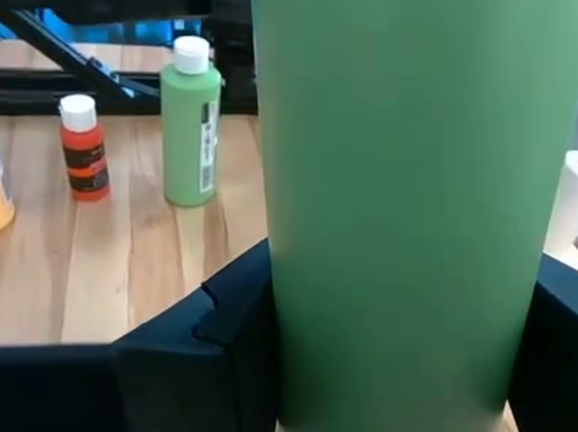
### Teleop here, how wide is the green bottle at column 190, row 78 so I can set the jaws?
2 in, roughly.

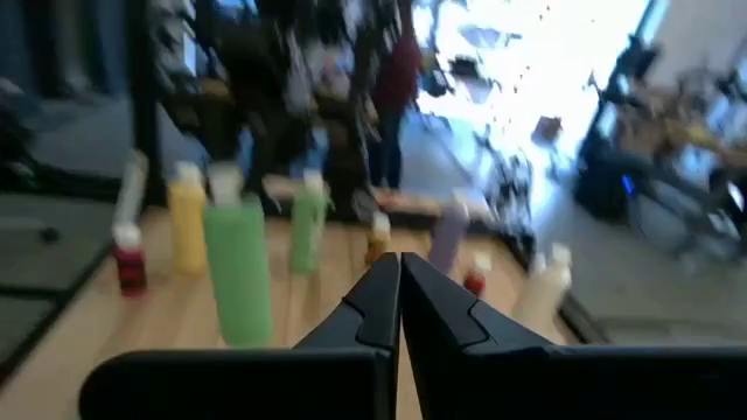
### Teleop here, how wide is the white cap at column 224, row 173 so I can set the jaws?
1 in, roughly.

